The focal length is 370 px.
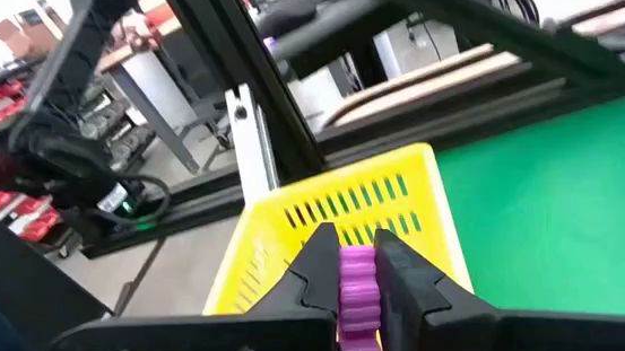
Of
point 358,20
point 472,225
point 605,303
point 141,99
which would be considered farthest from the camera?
point 141,99

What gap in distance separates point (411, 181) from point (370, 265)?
104 millimetres

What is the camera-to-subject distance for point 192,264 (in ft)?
5.523

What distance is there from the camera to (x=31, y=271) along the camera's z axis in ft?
4.720

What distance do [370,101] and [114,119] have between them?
3.299m

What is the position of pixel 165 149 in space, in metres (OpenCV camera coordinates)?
(-1.208, -0.213, 3.058)

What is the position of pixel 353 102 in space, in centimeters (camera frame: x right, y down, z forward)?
(4.1, -7.4, 37.1)

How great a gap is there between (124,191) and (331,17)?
35.9 centimetres

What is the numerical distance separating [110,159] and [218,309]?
28.1 cm

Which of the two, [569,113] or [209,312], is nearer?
[209,312]

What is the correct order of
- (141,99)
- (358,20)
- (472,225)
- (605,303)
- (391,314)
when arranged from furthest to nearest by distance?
(141,99) → (358,20) → (472,225) → (605,303) → (391,314)

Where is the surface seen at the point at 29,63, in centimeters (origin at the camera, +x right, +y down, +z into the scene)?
(-196.9, -77.9, 260.6)

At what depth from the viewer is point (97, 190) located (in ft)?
1.177

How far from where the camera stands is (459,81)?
30.1cm

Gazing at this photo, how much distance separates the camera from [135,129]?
10.854 ft

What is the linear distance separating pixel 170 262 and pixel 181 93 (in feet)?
3.687

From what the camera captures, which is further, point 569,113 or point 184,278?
point 184,278

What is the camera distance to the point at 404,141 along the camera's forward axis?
0.896 ft

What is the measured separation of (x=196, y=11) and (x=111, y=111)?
3.398 metres

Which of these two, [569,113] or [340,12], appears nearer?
[569,113]

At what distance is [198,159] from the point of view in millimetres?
2586

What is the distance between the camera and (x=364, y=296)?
0.282 feet

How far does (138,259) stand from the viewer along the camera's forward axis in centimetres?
195.8
